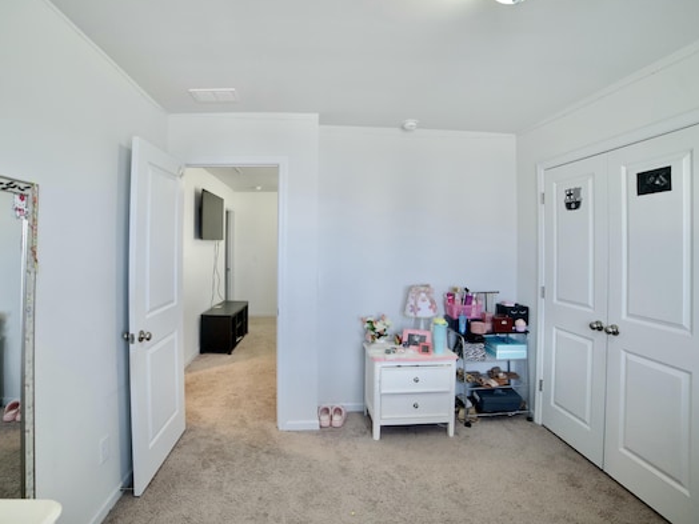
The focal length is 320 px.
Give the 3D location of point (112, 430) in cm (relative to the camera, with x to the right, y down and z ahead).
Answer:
(-132, 93, 167)

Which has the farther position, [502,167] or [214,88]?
[502,167]

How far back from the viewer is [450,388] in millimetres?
2470

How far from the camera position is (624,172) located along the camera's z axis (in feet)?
6.80

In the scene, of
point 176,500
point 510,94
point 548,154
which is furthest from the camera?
point 548,154

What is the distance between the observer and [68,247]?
4.38 feet

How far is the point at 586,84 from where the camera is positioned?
6.86 ft

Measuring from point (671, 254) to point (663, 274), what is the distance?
0.11 m

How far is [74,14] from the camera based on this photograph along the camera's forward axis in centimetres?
125

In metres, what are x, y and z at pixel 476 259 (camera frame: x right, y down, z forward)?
(1.11, -0.03, 2.96)

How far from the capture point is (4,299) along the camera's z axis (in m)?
1.02

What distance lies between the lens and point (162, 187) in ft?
6.37

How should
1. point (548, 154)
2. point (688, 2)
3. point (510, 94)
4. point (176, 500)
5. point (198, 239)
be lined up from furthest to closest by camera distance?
1. point (198, 239)
2. point (548, 154)
3. point (510, 94)
4. point (176, 500)
5. point (688, 2)

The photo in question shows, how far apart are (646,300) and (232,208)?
579 cm

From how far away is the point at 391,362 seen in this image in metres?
2.38

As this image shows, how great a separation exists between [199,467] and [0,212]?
1.80 meters

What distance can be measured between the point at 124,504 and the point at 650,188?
339 cm

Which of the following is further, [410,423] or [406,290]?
[406,290]

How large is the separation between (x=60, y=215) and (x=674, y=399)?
10.3 feet

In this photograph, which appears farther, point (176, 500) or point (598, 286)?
point (598, 286)

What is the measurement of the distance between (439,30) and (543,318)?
88.1 inches

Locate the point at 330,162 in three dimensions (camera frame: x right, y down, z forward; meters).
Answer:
(-0.18, -0.86, 2.71)

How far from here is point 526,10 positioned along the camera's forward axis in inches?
55.4
